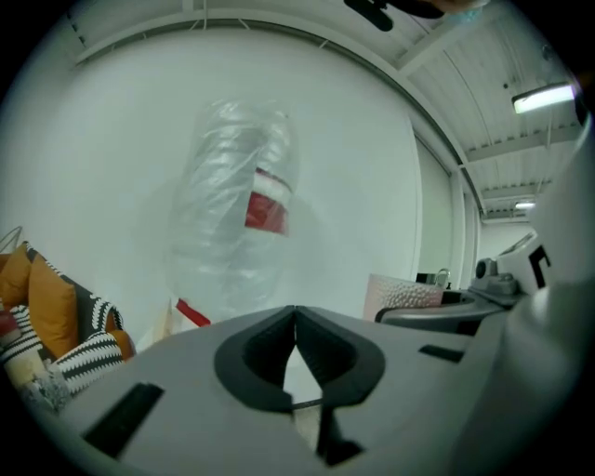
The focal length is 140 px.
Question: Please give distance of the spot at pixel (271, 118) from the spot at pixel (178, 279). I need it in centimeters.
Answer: Approximately 33.1 centimeters.

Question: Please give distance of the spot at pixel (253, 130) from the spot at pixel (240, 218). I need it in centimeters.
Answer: Approximately 14.9 centimeters.

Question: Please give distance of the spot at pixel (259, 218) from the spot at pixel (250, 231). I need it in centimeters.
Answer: Approximately 2.5 centimeters.

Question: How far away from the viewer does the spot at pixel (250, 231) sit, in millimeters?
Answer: Approximately 208 millimeters.

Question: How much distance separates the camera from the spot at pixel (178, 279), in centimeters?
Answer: Approximately 19.2 centimeters.

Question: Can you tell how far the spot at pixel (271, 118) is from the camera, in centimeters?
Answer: Approximately 21.0 centimeters.

